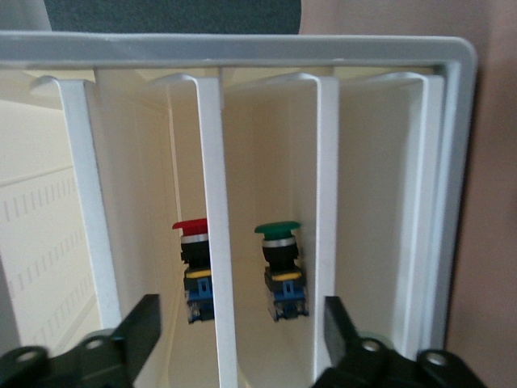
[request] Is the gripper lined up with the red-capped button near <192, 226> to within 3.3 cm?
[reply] No
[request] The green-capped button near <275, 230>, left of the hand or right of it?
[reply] right
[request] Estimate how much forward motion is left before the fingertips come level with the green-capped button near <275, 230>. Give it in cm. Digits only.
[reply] 9.0
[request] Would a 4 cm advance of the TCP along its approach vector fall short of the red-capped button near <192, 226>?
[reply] Yes
